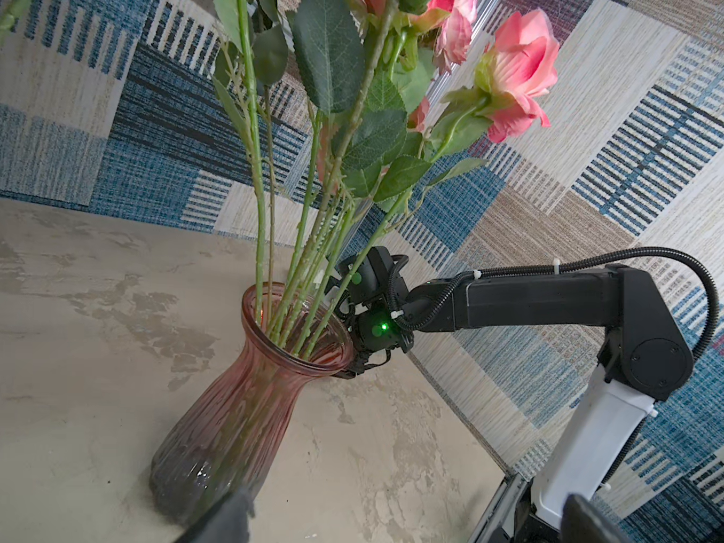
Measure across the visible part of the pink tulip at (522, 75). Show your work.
Actual size ≈ 6.5 cm
Opposite edges: (476, 73), (557, 78)
Size in pixels = √((557 − 476)² + (78 − 73)²) = 81 px
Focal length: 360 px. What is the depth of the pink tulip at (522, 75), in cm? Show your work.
Depth = focal length × actual size / size in pixels = 360 × 6.5 / 81 = 28.9 cm
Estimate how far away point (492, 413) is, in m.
0.84
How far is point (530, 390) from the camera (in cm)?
79.5
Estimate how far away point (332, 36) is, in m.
0.22
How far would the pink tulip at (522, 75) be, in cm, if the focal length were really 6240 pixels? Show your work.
Depth = focal length × actual size / size in pixels = 6240 × 6.5 / 81 = 500.7 cm
